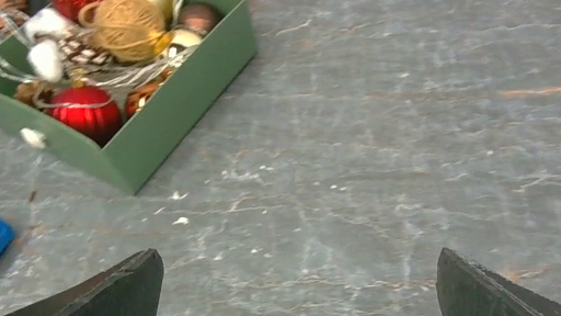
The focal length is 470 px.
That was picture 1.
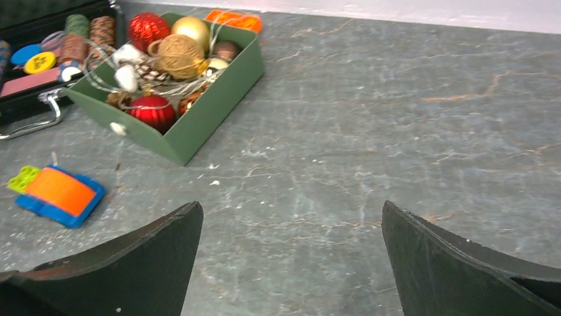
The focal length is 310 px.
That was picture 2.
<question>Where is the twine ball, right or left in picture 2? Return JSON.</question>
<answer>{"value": "left"}</answer>
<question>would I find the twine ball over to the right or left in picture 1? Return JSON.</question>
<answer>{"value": "left"}</answer>
